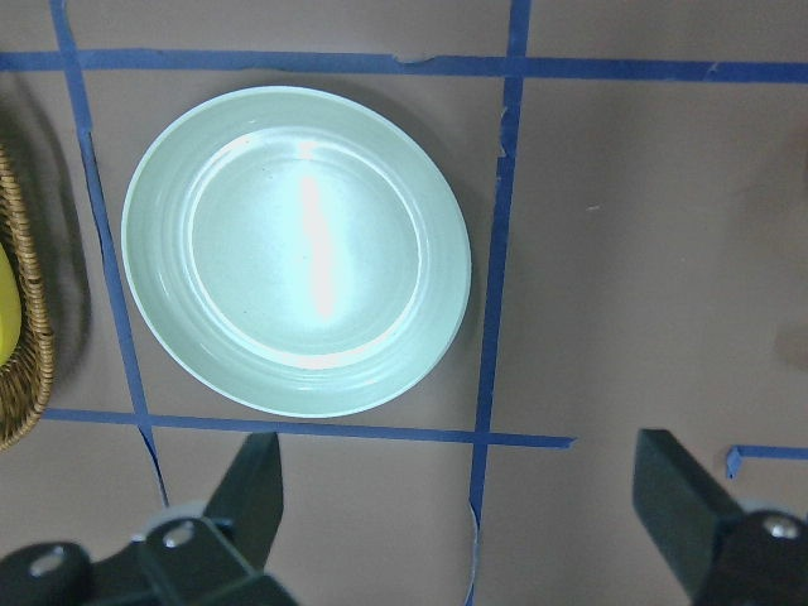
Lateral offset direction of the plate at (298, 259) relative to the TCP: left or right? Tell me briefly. Left, I think.
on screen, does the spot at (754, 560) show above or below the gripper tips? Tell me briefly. In the photo, the spot at (754, 560) is below the gripper tips.
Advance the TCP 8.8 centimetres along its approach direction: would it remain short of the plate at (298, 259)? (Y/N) Y
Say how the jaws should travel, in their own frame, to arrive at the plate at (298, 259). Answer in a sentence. Move 8.4 centimetres to the left, 2.3 centimetres up and 19.7 centimetres forward.
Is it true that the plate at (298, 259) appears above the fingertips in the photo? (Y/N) Y.
